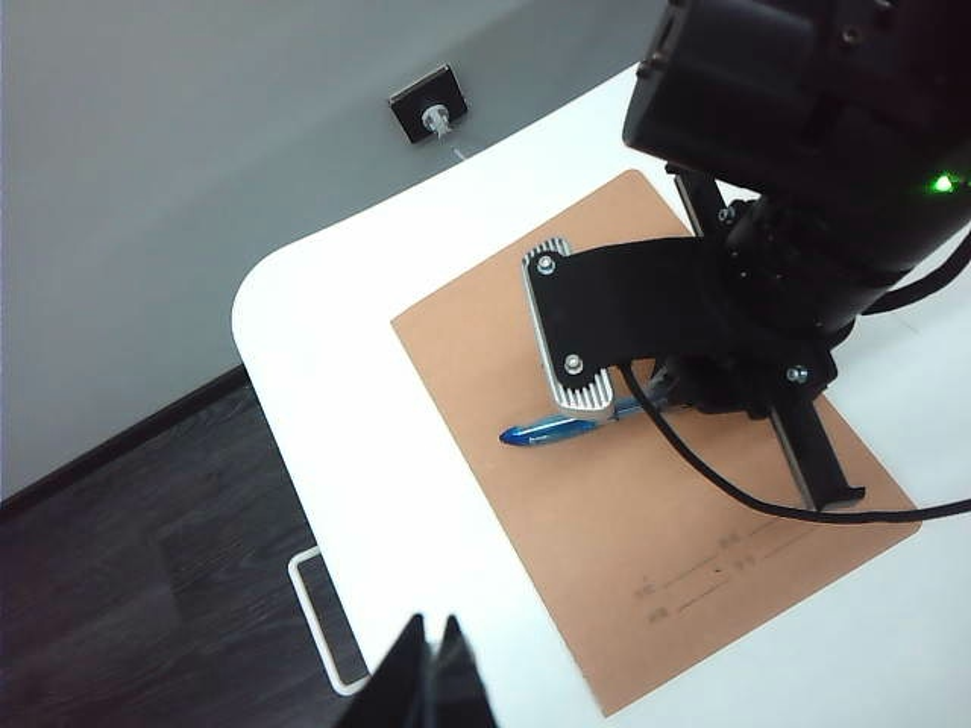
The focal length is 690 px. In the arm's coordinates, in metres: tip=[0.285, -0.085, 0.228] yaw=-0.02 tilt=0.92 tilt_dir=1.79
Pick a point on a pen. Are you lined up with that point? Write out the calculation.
Pen: at (554, 428)
Spot straight below the gripper: (640, 644)
Error right in the image ≈ -0.039 m
Error up in the image ≈ 0.109 m
Image right, in the arm's axes = (cos(yaw), sin(yaw)) = (cos(-0.02), sin(-0.02)) = (1.000, -0.020)
Image up, in the arm's axes = (-sin(yaw), cos(yaw)) = (0.020, 1.000)
Move = error right × image right + error up × image up = -0.039 × (1.000, -0.020) + 0.109 × (0.020, 1.000) = (-0.037, 0.110) m
Target = tip + move = (0.285, -0.085) + (-0.037, 0.110) = (0.248, 0.025) m
Distance to move = √((-0.037)² + 0.110²) = 0.116 m
Lined up (within 0.02 m)? 0.116 ≥ 0.02, so no
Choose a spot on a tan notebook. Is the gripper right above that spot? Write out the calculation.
Tan notebook: at (653, 569)
Spot straight below the gripper: (640, 644)
Error right in the image ≈ 0.008 m
Error up in the image ≈ 0.035 m
Image right, in the arm's axes = (cos(yaw), sin(yaw)) = (cos(-0.02), sin(-0.02)) = (1.000, -0.020)
Image up, in the arm's axes = (-sin(yaw), cos(yaw)) = (0.020, 1.000)
Move = error right × image right + error up × image up = 0.008 × (1.000, -0.020) + 0.035 × (0.020, 1.000) = (0.009, 0.035) m
Target = tip + move = (0.285, -0.085) + (0.009, 0.035) = (0.294, -0.050) m
Distance to move = √(0.009² + 0.035²) = 0.036 m
Lined up (within 0.02 m)? 0.036 ≥ 0.02, so no
